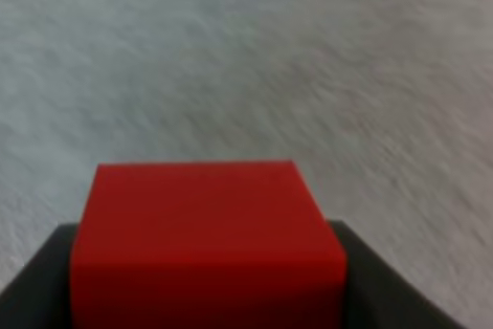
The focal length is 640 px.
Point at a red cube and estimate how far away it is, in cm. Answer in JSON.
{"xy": [196, 255], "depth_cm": 9.9}
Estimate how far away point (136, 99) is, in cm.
27.3
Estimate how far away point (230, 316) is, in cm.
10.0
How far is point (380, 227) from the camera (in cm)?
26.7
